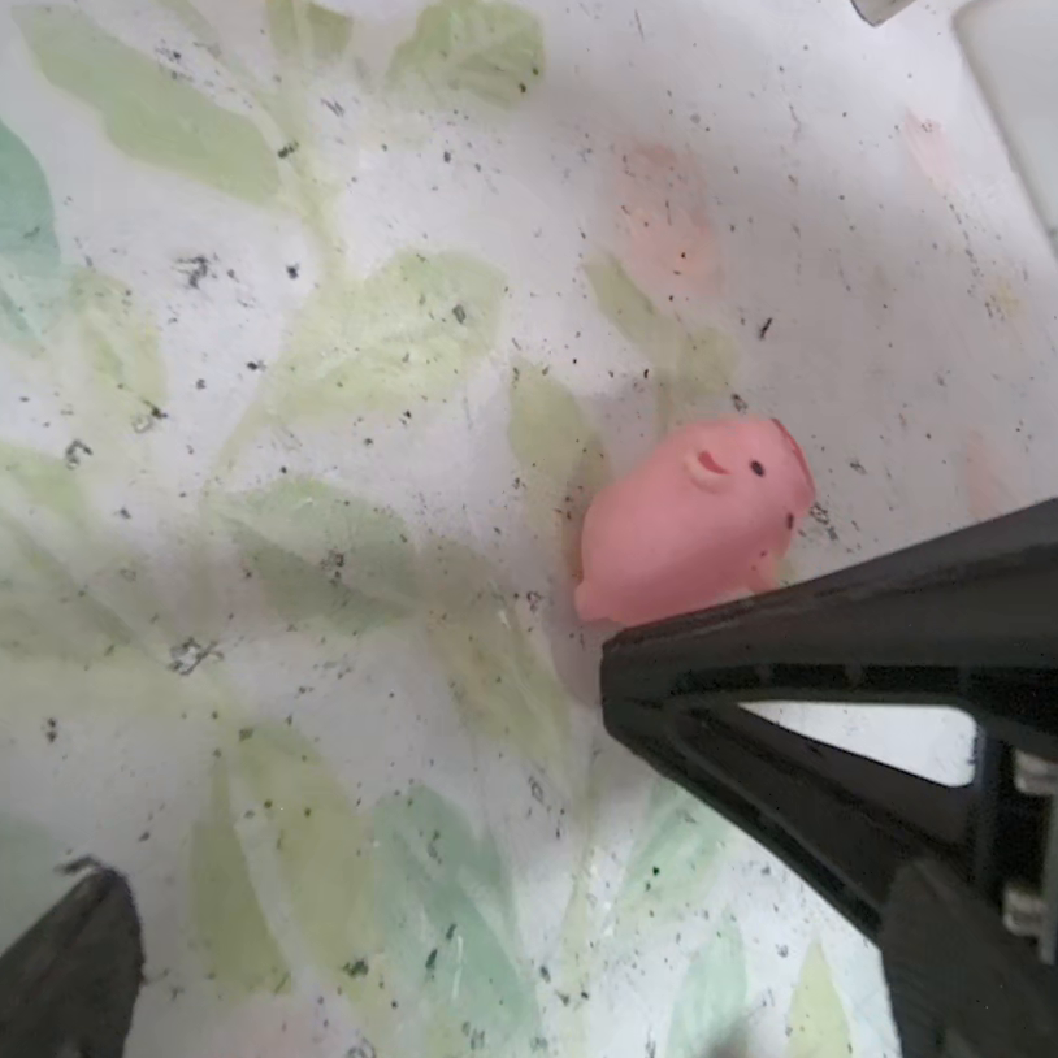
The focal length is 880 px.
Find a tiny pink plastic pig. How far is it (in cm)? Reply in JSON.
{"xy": [694, 523], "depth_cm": 15.9}
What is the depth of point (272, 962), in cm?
12.6
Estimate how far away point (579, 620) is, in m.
0.176
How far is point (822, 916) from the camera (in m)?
0.196
